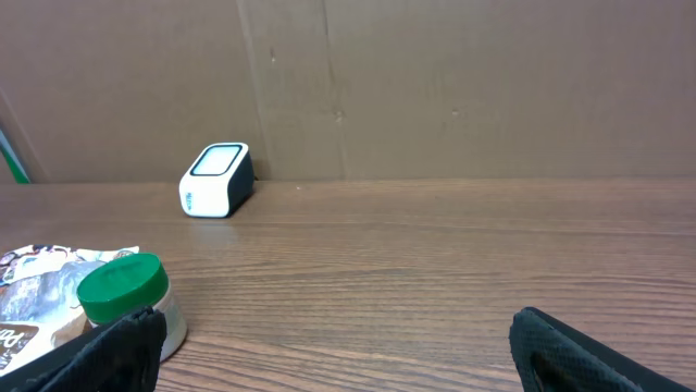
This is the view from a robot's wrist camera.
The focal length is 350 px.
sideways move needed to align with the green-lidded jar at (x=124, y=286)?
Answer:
Left by 185 mm.
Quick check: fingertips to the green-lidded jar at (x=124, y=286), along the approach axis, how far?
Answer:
Approximately 160 mm.
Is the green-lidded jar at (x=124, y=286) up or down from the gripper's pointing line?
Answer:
Down.
